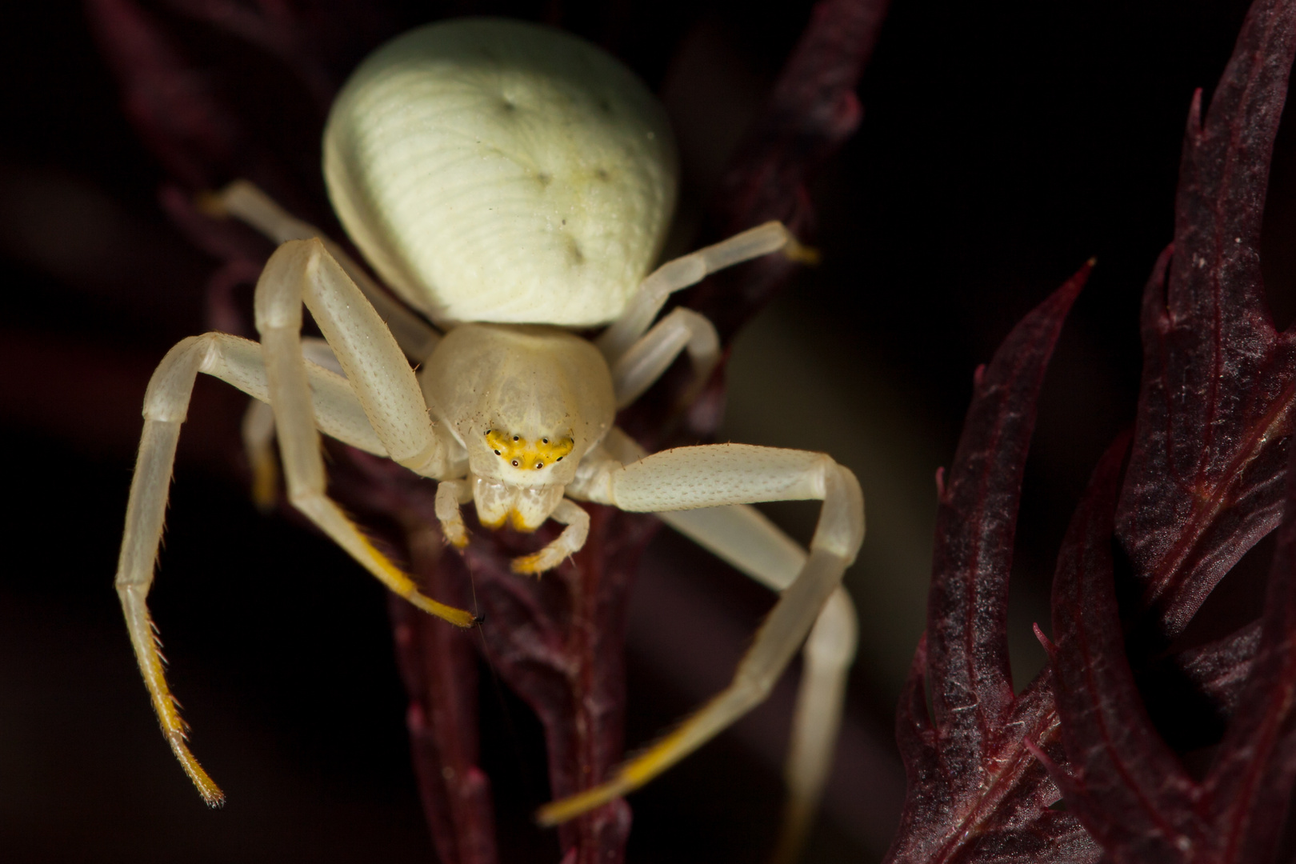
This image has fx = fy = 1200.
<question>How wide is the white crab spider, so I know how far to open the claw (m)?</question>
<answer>0.017 m</answer>
